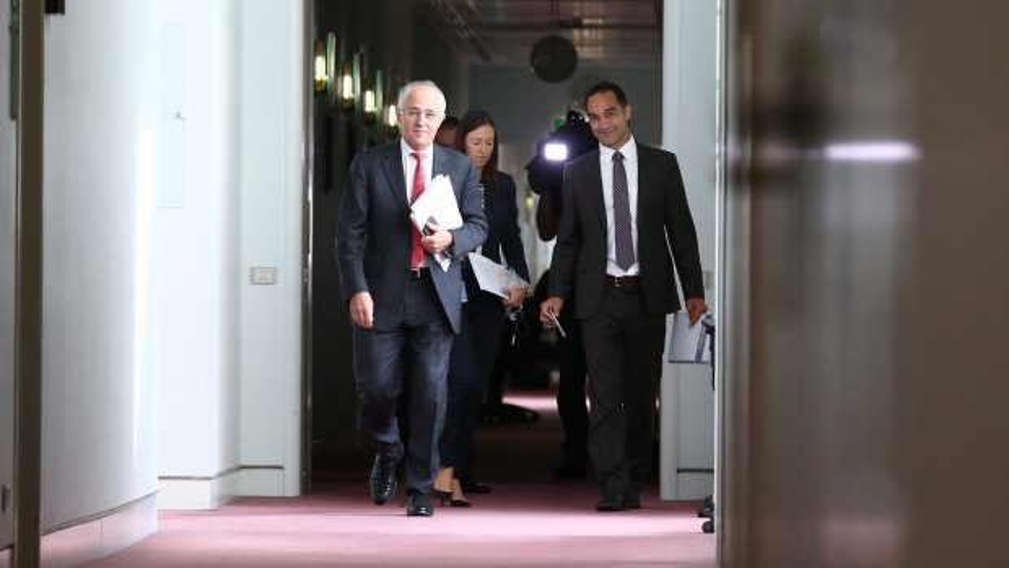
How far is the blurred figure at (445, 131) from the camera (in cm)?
1785.9
